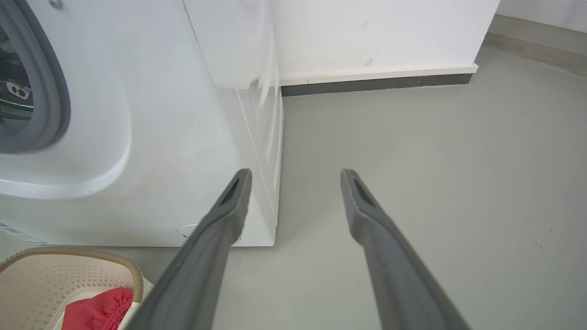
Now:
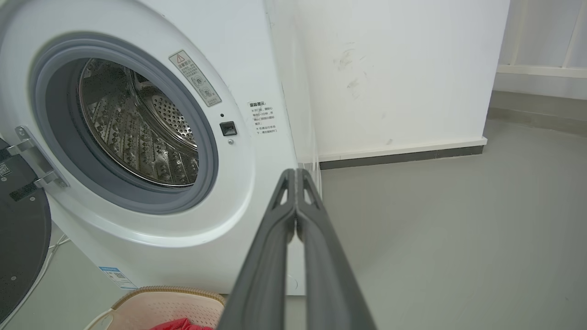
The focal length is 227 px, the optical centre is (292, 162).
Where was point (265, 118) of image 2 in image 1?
out of view
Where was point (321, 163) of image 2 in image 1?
[283, 87]
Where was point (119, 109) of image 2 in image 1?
out of view
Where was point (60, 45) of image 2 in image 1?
out of view
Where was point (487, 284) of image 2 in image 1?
[459, 232]
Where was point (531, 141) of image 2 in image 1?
[521, 74]
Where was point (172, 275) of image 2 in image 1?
[74, 230]
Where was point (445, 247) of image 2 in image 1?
[418, 189]
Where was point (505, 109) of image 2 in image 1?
[501, 34]
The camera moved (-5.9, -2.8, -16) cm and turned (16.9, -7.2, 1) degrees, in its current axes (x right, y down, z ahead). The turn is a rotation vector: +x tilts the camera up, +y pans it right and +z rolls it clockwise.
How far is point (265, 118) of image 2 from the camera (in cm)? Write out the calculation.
Match in image 1: out of view, so can't triangulate
Estimated depth ≈ 32.1 cm
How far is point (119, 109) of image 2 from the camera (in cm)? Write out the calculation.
Match in image 1: out of view, so can't triangulate
Estimated depth ≈ 68.9 cm
